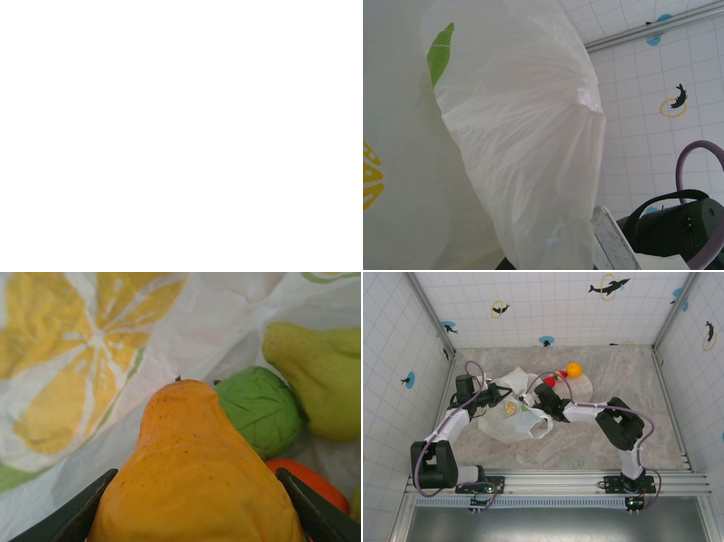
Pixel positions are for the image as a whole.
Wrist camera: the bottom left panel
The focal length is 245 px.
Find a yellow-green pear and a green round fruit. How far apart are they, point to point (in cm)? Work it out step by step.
Yellow-green pear: at (334, 381), depth ≈ 12.9 cm
Green round fruit: at (259, 409), depth ≈ 13.9 cm
Difference across the image ≈ 4.1 cm
Depth difference = 13.9 − 12.9 = 1.0 cm
Distance = √(difference across the image² + depth difference²) = √(4.1² + 1.0²) = 4.2 cm
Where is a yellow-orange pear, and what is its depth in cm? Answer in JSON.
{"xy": [187, 442], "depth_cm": 8.5}
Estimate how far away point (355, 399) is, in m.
0.12
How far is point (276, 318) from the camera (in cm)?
24.9
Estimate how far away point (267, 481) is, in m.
0.08
